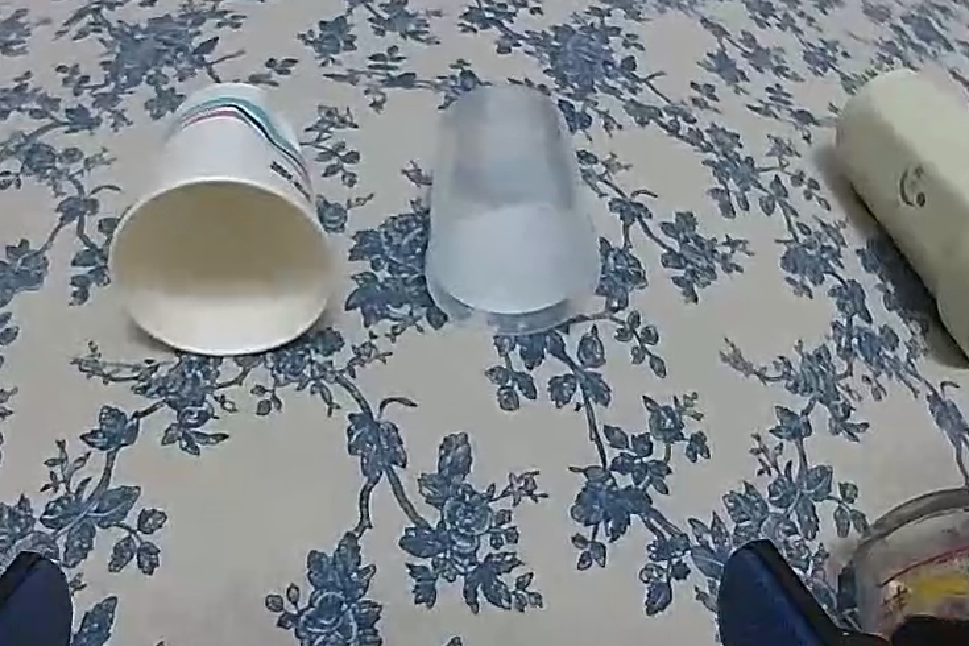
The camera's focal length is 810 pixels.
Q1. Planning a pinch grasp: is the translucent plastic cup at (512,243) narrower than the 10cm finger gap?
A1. yes

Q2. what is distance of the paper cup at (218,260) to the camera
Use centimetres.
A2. roughly 25.0cm

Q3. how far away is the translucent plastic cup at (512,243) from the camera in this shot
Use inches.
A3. roughly 10.8in

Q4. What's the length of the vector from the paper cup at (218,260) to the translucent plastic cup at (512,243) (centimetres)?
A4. roughly 9.9cm

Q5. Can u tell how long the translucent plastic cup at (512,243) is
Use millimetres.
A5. roughly 94mm

